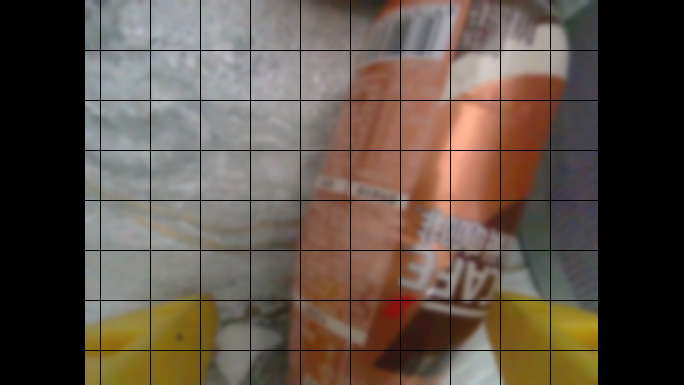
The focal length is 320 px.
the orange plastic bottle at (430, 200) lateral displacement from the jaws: 17 millimetres right
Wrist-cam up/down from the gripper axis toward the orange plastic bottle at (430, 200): up
